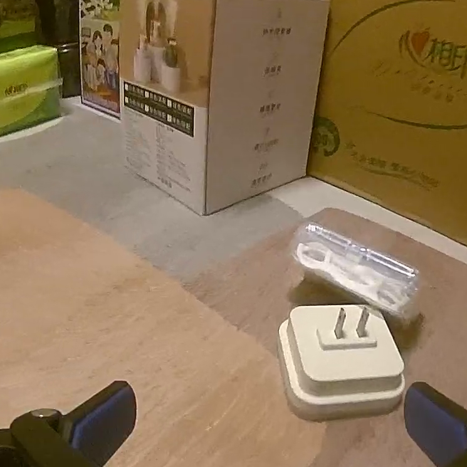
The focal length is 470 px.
In a vertically flipped version of this photo, is the white plug adapter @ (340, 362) on the left or right?
right
If the robot kept only the right half of the image, would the white plug adapter still be visible?
yes
